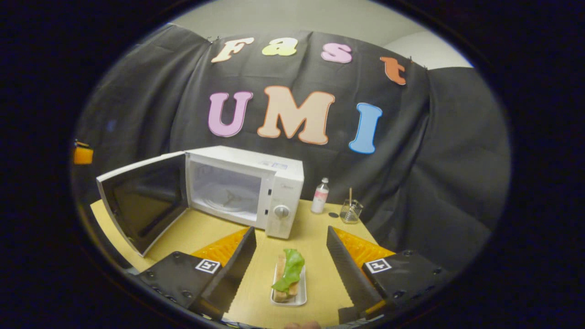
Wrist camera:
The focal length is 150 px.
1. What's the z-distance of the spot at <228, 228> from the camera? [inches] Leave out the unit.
17.0
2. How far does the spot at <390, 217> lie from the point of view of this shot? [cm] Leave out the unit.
76.7
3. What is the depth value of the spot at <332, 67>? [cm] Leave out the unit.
61.1
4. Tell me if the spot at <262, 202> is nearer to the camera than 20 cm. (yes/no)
No
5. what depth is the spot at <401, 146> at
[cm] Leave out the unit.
68.8
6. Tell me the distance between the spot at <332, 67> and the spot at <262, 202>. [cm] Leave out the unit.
84.6
